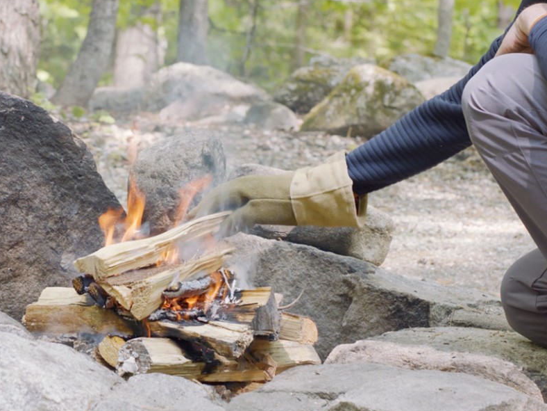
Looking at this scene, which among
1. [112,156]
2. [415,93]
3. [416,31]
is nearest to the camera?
[112,156]

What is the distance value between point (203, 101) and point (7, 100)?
6.96 meters

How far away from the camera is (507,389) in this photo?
7.69 feet

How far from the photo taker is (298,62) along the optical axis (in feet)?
54.9

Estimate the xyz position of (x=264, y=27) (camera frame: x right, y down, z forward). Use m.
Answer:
(-0.21, -3.76, 18.50)

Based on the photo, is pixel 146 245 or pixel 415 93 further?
pixel 415 93

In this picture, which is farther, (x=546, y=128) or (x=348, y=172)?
(x=348, y=172)

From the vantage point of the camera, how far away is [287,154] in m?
7.99

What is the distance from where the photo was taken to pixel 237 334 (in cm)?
257

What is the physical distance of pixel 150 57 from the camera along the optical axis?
15775 mm

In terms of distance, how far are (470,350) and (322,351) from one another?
32.4 inches

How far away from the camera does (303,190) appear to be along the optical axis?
2.78m

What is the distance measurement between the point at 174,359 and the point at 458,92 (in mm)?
1187

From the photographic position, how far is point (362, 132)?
352 inches

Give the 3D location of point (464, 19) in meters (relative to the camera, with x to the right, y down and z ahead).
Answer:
(4.02, -3.93, 18.89)

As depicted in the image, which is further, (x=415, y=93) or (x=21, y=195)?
(x=415, y=93)

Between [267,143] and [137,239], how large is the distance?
17.7ft

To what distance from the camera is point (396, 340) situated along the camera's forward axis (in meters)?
2.92

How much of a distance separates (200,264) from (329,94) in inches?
292

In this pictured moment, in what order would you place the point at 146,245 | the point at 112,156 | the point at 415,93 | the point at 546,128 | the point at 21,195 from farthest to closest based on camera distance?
the point at 415,93, the point at 112,156, the point at 21,195, the point at 146,245, the point at 546,128

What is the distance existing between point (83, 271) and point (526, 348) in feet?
4.63

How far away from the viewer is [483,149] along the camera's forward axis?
7.87 ft

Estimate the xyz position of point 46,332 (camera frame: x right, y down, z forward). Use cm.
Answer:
(-74, 42, 279)
